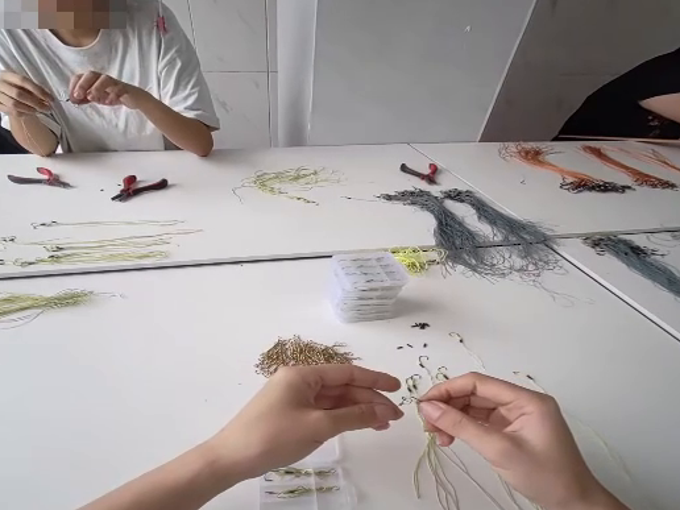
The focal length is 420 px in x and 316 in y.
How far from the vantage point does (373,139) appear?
44.72 inches

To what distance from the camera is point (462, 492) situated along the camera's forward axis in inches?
11.33

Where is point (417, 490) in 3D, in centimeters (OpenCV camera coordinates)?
(6.4, 24.4, 28.6)

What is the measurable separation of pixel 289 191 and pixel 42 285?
475 mm

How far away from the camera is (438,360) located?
436 mm

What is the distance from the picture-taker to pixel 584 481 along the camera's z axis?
0.23 m

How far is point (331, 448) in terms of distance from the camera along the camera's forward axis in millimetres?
317

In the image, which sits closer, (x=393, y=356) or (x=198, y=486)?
(x=198, y=486)

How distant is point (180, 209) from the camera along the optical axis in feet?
2.34

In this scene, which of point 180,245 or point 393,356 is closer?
point 393,356

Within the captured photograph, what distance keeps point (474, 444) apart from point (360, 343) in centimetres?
22.3

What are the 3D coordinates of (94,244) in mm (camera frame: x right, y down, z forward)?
(-344, -17, 580)

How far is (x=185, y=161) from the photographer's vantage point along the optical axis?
94.0 cm

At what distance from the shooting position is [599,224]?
2.591 ft

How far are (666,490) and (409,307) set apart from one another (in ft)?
1.07

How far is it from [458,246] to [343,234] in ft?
0.58

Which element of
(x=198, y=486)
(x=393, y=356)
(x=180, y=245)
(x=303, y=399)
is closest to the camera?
(x=198, y=486)

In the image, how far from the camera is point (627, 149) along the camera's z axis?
1258 mm

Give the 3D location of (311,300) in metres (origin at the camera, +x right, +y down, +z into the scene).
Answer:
(-0.034, 0.074, 0.496)

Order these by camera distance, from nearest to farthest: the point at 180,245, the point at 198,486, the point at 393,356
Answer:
1. the point at 198,486
2. the point at 393,356
3. the point at 180,245

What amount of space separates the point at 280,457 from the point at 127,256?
44.7 cm

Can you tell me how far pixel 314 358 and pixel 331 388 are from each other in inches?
5.64
